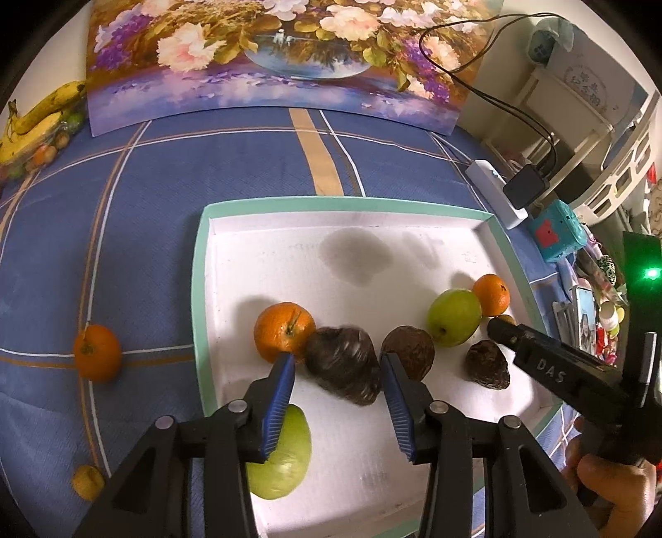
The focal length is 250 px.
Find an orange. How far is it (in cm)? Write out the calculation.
Position in the image: (281, 335)
Edges: (268, 362), (295, 303)
Size in the image = √((295 - 268)² + (362 - 303)²) = 65 px
Physical size ≈ 3.5 cm
Distance from the camera = focal length · physical size / size in the image = 250 · 3.5 / 65 = 13.5 cm
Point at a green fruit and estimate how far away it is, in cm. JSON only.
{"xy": [286, 450], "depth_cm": 9.9}
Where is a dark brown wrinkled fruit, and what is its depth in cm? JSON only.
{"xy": [344, 364], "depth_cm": 11.8}
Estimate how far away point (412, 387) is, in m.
0.09
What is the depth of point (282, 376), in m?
0.10
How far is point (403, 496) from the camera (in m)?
0.13
